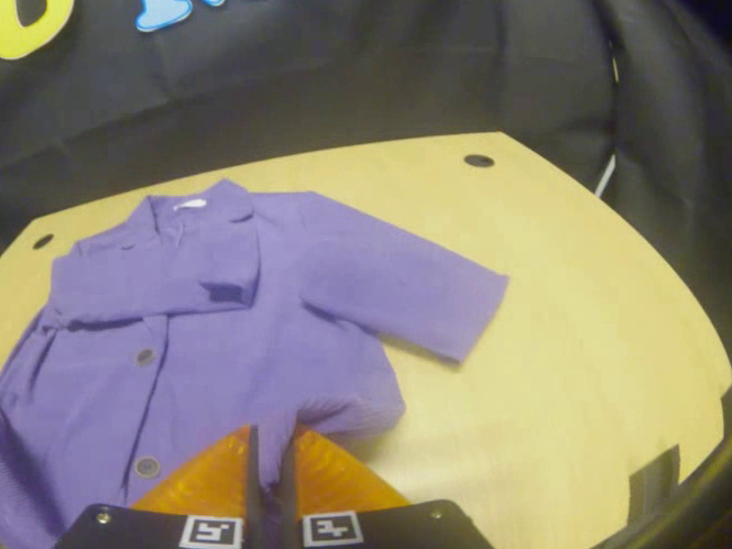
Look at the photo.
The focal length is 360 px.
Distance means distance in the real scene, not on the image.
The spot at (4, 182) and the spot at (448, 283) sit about 98.5 centimeters from each other.
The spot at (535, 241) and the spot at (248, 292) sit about 32.7 centimeters from each other.
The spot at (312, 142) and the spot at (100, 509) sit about 67.4 centimeters from each other.
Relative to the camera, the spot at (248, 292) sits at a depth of 31.5 centimeters.
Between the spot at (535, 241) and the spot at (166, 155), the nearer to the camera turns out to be the spot at (535, 241).
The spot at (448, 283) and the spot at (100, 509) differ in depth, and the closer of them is the spot at (100, 509).
